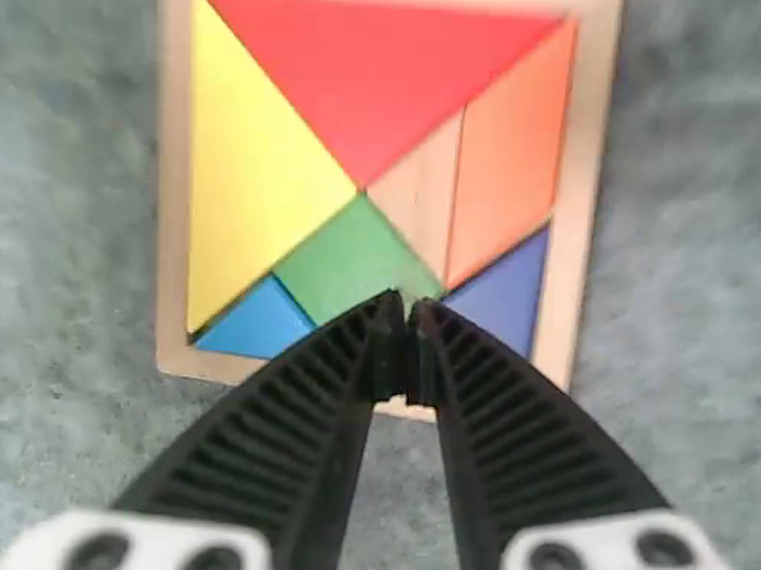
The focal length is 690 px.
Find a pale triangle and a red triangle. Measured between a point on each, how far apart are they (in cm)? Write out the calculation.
Pale triangle: at (415, 189), depth ≈ 19.3 cm
Red triangle: at (374, 73), depth ≈ 19.0 cm
Gap across the image ≈ 3.4 cm
Depth gap = 19.3 - 19.0 = 0.3 cm
Distance = √(gap across the image² + depth gap²) = √(3.4² + 0.3²) = 3.4 cm
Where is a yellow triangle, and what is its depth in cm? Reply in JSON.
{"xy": [266, 182], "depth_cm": 20.3}
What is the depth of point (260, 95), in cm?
19.9
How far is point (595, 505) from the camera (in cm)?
8.2
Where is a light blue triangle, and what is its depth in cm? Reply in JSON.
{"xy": [266, 322], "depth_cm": 21.2}
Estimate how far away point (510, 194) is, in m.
0.186
